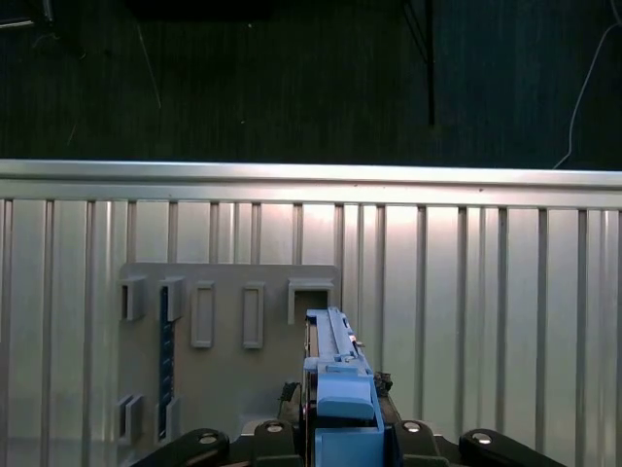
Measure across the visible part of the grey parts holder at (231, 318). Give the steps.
Real size: about 16.0 cm
Edge pixels: (229, 265), (229, 435)
Size in the image = 435 - 265 = 170 px
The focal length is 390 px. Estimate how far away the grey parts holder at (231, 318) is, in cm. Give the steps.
Distance from the camera = focal length * real size / size in the image = 390 * 16.0 / 170 = 36.7 cm
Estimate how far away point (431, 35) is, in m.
1.082
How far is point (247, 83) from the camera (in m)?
1.179
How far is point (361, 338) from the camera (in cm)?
36.4
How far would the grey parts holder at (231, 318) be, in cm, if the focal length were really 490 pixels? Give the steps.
Distance from the camera = focal length * real size / size in the image = 490 * 16.0 / 170 = 46.1 cm
